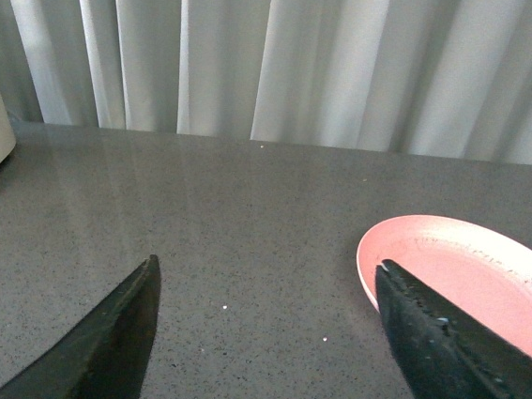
If I wanted my jaws lined up with the plate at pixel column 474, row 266, how far would I slide sideways? A rough figure will do. Answer in a sentence. The lateral shift required before the jaws line up with the plate is 0.28 m right.
In the approach direction, what's the distance between the fingertips and the plate? A rough figure will do. Answer in a sentence. Along the gripper's pointing direction, the plate lies ahead of the fingertips by 0.26 m.
